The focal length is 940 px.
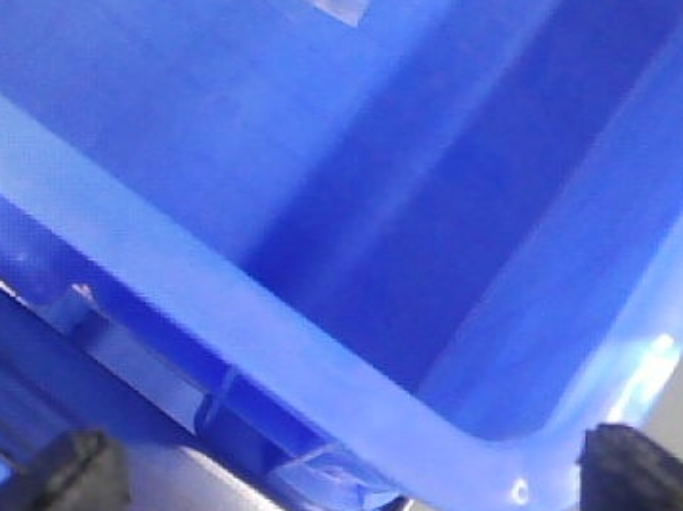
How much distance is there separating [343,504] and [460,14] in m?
0.221

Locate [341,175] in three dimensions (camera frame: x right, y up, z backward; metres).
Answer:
(0.000, 0.032, -0.374)

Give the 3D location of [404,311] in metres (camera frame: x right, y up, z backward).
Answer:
(0.024, -0.021, -0.363)

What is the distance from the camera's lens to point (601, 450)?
0.349 feet

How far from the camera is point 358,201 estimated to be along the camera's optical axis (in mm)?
372

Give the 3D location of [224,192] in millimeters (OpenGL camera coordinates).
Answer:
(-45, 24, -361)

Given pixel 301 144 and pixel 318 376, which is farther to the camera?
pixel 301 144

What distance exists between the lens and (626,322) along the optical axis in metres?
0.191

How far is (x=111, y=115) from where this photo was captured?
0.362 meters

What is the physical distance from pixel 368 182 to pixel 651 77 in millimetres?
132

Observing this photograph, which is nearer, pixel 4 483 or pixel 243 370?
pixel 4 483

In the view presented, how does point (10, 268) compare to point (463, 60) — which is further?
point (463, 60)

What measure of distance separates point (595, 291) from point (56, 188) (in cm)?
12.4

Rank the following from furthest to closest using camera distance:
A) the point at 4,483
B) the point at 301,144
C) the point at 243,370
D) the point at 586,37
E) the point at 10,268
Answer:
the point at 586,37 > the point at 301,144 > the point at 10,268 > the point at 243,370 > the point at 4,483

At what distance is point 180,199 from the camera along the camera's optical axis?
1.171 feet

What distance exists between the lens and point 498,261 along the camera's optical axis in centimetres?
37.5

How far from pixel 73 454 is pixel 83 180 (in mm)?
88

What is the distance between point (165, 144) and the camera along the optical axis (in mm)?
362

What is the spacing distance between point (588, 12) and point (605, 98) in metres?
0.042

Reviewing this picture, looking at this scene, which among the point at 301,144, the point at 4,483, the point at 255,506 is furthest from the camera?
the point at 301,144

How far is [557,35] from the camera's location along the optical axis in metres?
0.414

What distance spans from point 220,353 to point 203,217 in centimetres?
18.7

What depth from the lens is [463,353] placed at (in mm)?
339
